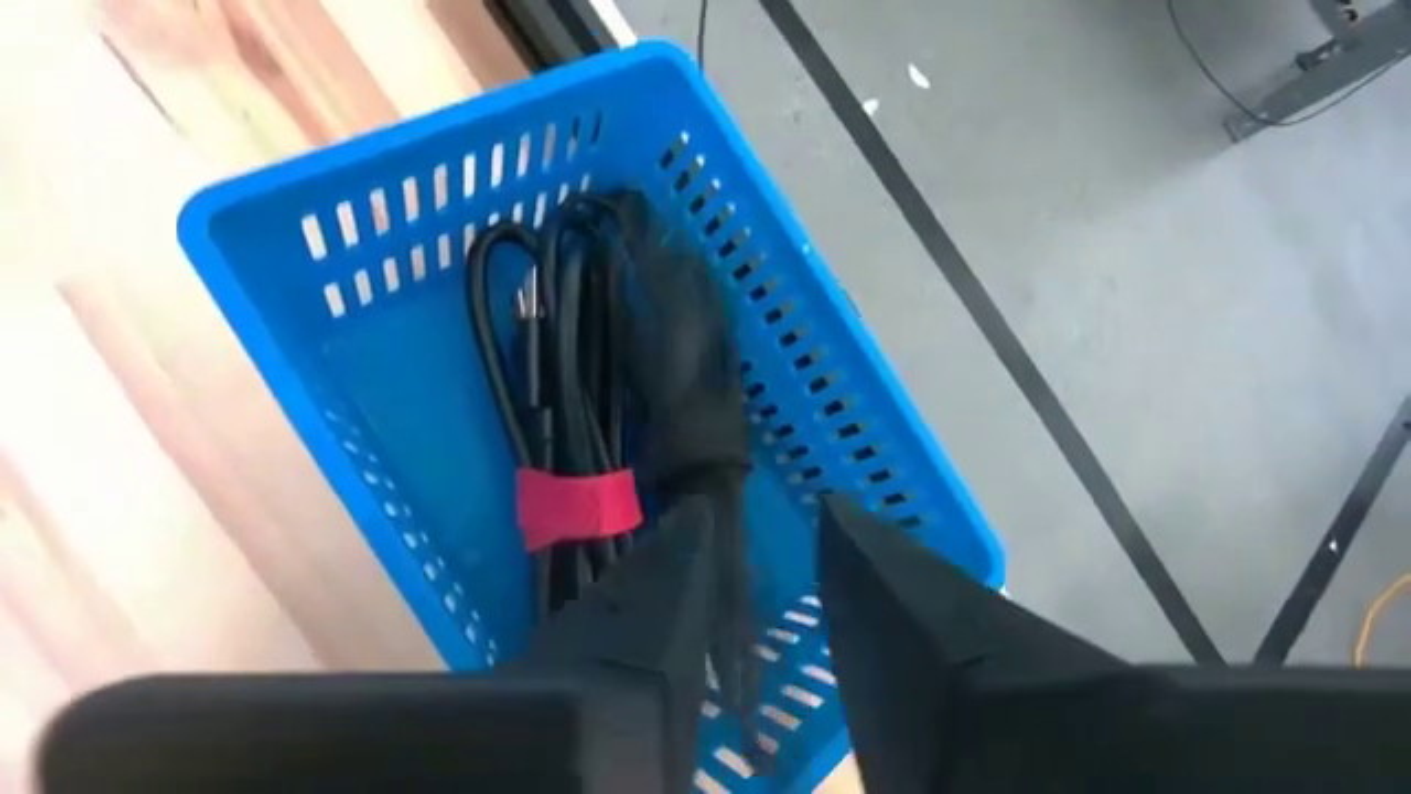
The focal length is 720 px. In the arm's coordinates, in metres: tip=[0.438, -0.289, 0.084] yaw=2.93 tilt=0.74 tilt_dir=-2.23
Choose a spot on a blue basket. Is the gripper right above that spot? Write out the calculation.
Blue basket: pixel (334, 221)
Where the gripper would land: (611, 562)
Offset right in the image ≈ -0.071 m
Offset up in the image ≈ 0.061 m
Image right, in the arm's axes = (cos(yaw), sin(yaw)) = (cos(2.93), sin(2.93)) = (-0.978, 0.210)
Image up, in the arm's axes = (-sin(yaw), cos(yaw)) = (-0.210, -0.978)
Move = offset right * image right + offset up * image up = -0.071 * (-0.978, 0.210) + 0.061 * (-0.210, -0.978) = (0.057, -0.075) m
Target = tip + move = (0.438, -0.289) + (0.057, -0.075) = (0.495, -0.364) m
Length of the move = sqrt(0.057^2 + (-0.075)^2) = 0.094 m
Lined up (within 0.02 m)? 0.094 >= 0.02, so no
